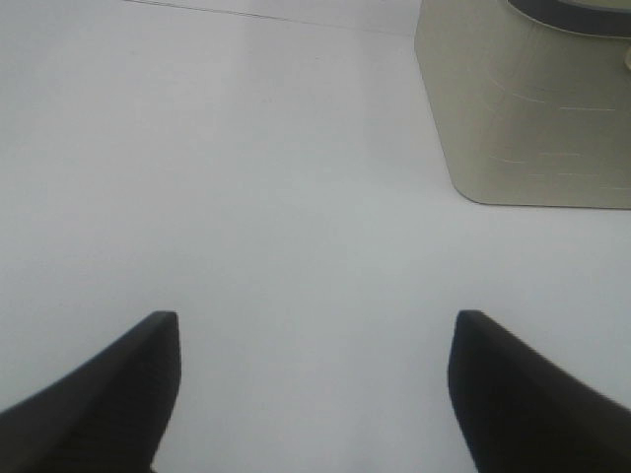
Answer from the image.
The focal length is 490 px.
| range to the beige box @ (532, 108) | 37.6 cm |
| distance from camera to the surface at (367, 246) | 42.6 cm |
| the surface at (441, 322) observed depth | 38.3 cm |
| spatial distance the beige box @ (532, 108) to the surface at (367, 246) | 16.8 cm |
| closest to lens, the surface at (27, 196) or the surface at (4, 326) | The surface at (4, 326) |
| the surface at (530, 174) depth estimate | 43.1 cm |
